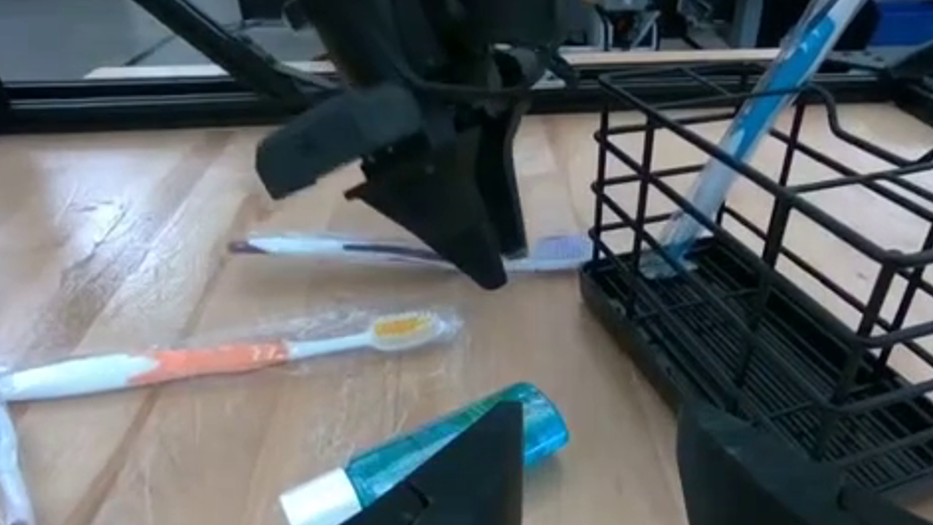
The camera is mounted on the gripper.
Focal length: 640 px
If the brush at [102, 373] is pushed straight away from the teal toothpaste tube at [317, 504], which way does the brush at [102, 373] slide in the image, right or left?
Left
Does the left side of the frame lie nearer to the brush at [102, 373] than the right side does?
Yes
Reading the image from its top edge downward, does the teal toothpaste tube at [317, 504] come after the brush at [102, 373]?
Yes
